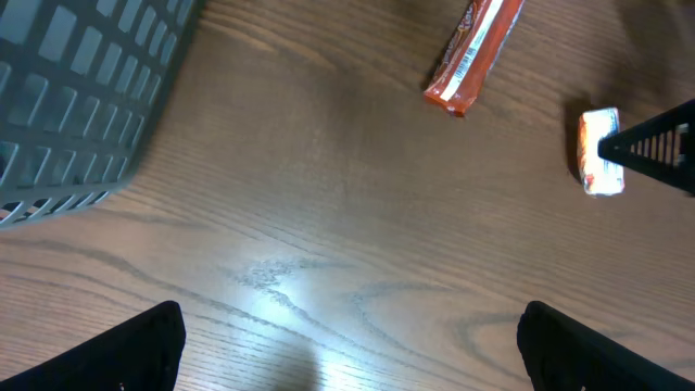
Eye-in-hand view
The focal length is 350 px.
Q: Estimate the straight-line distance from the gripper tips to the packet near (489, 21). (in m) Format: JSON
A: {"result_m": 0.327}
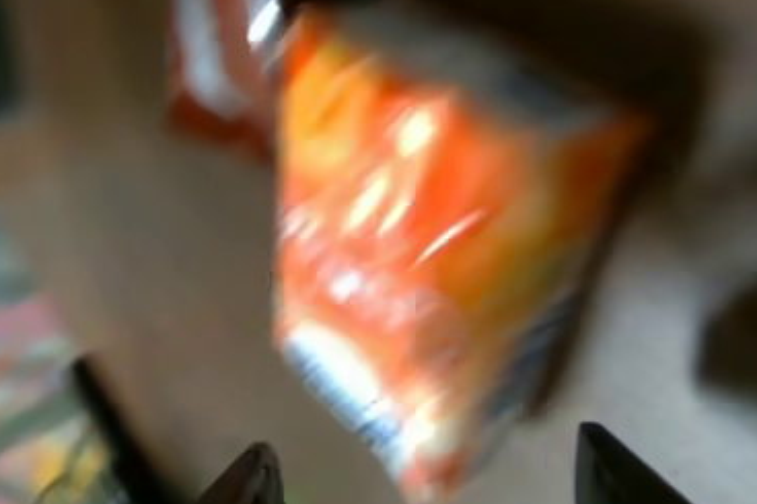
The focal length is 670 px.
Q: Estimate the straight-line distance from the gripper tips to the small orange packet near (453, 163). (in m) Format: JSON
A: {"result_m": 0.047}
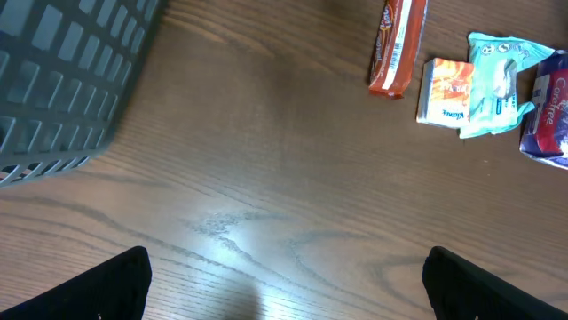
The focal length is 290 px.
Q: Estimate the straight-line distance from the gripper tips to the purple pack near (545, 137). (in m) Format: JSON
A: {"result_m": 0.378}
